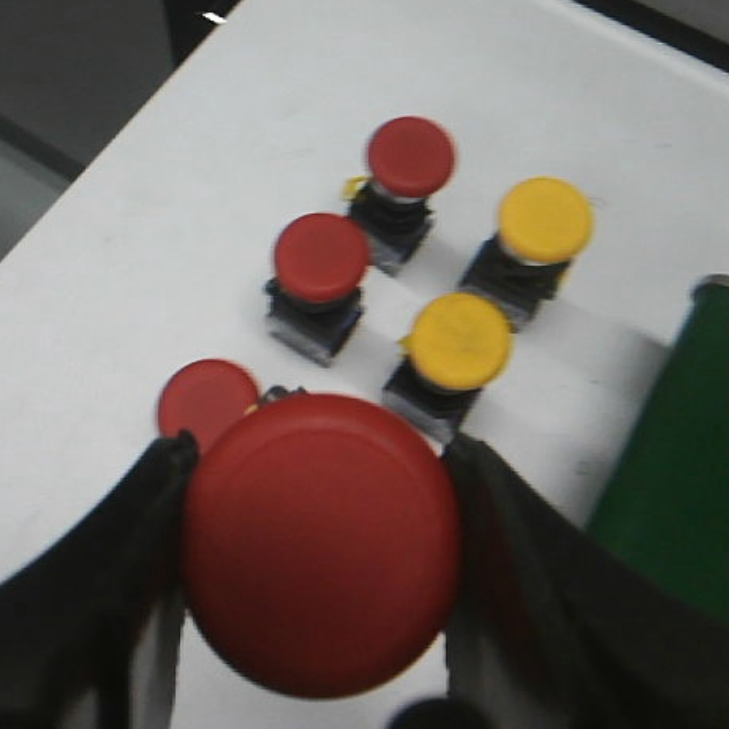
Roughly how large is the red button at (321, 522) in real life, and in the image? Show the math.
True size ≈ 3.9 cm
Edge pixels: (321, 394), (321, 696)
Size in pixels = 696 - 394 = 302 px
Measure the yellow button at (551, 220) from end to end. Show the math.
True size ≈ 3.6 cm
Edge pixels: (500, 220), (592, 220)
Size in pixels = 592 - 500 = 92 px
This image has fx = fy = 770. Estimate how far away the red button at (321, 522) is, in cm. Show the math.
Depth = focal length · true size / size in pixels = 770 · 3.9 / 302 = 9.9 cm
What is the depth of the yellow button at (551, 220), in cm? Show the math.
Depth = focal length · true size / size in pixels = 770 · 3.6 / 92 = 30.1 cm
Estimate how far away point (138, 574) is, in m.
0.08
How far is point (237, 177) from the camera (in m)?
0.40
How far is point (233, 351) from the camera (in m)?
0.36
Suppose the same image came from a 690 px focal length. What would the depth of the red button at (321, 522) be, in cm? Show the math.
Depth = focal length · true size / size in pixels = 690 · 3.9 / 302 = 8.9 cm
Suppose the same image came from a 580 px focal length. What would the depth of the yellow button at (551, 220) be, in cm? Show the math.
Depth = focal length · true size / size in pixels = 580 · 3.6 / 92 = 22.7 cm
